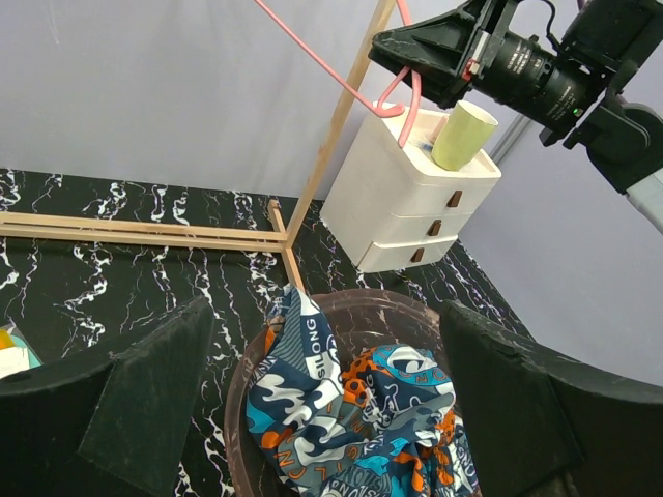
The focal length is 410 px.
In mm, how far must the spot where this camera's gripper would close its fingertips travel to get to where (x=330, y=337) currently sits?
383

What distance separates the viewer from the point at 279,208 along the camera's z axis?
0.89 metres

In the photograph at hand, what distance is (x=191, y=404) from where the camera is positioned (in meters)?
0.13

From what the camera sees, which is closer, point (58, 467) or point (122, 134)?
point (58, 467)

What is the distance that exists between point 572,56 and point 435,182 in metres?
0.38

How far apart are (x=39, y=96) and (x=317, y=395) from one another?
1.995ft

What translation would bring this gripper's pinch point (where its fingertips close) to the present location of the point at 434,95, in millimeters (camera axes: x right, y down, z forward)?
(102, -173, 245)

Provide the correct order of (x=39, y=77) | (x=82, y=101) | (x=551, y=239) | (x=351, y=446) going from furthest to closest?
1. (x=551, y=239)
2. (x=82, y=101)
3. (x=39, y=77)
4. (x=351, y=446)

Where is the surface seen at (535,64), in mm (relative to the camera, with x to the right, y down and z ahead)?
(182, -169, 360)

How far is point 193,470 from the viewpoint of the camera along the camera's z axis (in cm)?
46.5

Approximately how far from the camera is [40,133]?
0.65 meters

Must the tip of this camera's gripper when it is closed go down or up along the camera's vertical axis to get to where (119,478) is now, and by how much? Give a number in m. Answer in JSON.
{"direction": "down", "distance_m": 0.027}

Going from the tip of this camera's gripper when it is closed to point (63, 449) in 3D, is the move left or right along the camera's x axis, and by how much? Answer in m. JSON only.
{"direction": "left", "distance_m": 0.042}

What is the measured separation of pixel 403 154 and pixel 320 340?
14.71 inches

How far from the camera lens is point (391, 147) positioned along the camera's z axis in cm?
73.8

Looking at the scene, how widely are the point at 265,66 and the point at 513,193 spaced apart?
695 millimetres

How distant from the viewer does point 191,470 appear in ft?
1.52

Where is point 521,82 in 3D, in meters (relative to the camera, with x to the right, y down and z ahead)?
(0.173, -0.156, 0.366)

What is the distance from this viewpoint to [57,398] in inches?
2.45

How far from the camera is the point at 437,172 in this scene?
2.390 feet

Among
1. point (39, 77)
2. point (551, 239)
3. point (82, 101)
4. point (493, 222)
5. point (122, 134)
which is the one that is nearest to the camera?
point (39, 77)

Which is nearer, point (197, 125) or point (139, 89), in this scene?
point (139, 89)

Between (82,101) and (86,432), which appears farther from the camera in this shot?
(82,101)

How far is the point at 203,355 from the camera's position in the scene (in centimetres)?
13.7

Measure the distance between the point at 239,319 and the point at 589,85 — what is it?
539 mm

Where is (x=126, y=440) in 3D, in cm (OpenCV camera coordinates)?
(-4.4, 4.0, 8.5)

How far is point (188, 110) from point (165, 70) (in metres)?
0.07
